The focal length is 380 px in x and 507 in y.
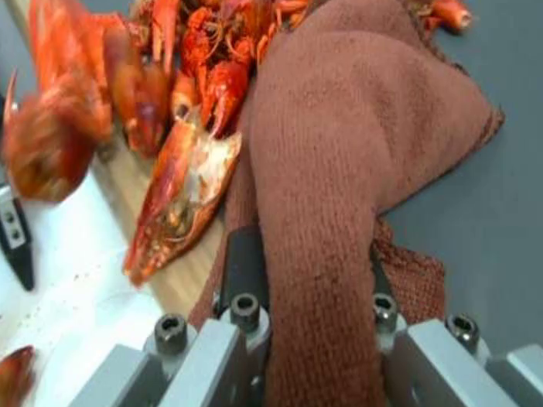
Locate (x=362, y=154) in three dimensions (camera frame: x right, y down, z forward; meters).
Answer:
(0.026, -0.011, 0.110)

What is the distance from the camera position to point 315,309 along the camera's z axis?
8.5 centimetres

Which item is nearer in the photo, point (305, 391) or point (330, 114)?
point (305, 391)

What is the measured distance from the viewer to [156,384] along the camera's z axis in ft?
0.262

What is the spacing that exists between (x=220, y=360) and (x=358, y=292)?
0.113 feet

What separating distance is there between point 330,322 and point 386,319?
0.048 feet

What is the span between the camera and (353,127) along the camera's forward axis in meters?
0.115

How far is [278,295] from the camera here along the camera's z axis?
90mm

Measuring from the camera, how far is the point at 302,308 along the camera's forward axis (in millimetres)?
86

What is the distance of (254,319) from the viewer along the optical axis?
0.287 ft

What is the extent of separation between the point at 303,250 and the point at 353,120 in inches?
1.63

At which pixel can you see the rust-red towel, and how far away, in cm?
(352, 130), 11.3 cm

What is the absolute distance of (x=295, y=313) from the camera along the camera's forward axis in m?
0.086

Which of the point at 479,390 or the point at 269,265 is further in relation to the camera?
the point at 269,265

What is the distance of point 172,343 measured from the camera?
0.279 feet

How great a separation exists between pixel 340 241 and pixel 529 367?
0.135 feet

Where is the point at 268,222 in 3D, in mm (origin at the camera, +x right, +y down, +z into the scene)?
(-1, 4, 102)
